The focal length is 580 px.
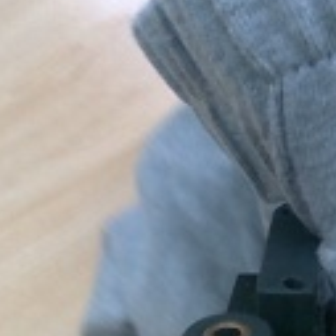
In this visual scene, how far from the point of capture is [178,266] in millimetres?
176

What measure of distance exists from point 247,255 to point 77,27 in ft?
0.517

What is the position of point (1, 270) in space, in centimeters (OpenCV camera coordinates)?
(-5.1, 3.4, 20.2)

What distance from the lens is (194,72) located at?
0.312ft

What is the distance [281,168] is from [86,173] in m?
0.140

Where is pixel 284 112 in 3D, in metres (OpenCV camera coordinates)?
(0.017, -0.008, 0.084)

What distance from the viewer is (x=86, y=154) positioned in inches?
8.90

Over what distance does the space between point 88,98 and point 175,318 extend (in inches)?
4.41

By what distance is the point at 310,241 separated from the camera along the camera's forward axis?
0.087 meters

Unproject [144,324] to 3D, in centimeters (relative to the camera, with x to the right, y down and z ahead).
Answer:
(-0.6, 4.5, 16.9)

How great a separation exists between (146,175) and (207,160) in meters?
0.025

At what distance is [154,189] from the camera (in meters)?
0.198

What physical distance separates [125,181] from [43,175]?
0.106 feet

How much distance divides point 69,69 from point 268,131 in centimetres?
18.7

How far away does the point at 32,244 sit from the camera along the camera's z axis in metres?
0.205

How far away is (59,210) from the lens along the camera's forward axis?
212 mm

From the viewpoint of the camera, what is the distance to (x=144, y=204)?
0.648 feet

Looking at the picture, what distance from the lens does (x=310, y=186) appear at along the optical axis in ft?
0.279
